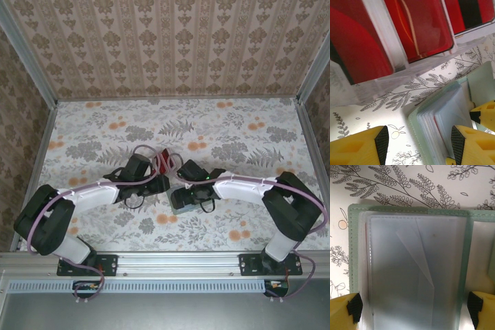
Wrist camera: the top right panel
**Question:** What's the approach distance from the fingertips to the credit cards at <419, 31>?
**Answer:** about 1.6 cm

